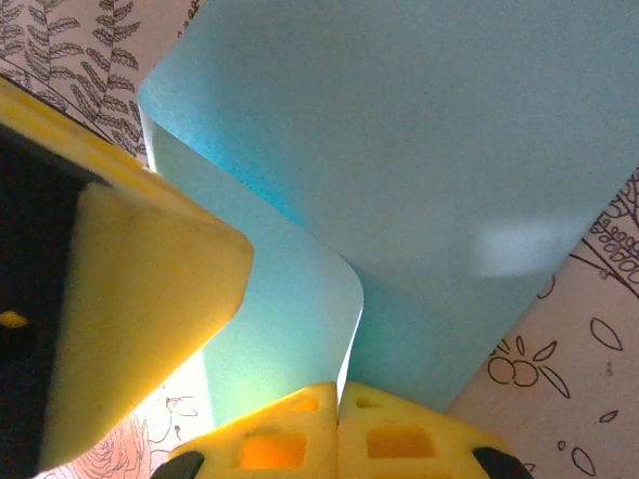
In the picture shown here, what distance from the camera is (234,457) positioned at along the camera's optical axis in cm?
6.2

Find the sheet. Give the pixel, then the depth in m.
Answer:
(448,166), 0.082 m

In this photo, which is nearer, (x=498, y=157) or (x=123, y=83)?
(x=498, y=157)

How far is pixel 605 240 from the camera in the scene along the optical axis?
0.071 meters

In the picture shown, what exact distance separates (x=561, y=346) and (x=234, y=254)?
0.199ft

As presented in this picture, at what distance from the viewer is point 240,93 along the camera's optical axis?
0.102 meters

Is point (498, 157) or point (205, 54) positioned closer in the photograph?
point (498, 157)

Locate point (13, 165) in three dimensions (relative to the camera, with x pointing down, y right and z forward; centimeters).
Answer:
(-0.7, -2.8, 4.0)

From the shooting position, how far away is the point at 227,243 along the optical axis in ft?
0.227

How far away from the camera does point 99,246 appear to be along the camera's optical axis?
4.6cm

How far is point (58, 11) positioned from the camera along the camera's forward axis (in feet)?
0.426

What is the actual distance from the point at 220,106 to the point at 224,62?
11 millimetres

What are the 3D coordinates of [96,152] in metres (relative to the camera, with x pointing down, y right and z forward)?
(-0.013, -0.033, 0.062)

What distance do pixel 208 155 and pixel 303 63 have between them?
33mm

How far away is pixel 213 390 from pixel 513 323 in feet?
0.248

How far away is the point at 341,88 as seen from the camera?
0.091 m

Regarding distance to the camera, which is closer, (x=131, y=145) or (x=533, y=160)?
(x=533, y=160)

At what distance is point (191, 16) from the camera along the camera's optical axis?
108mm
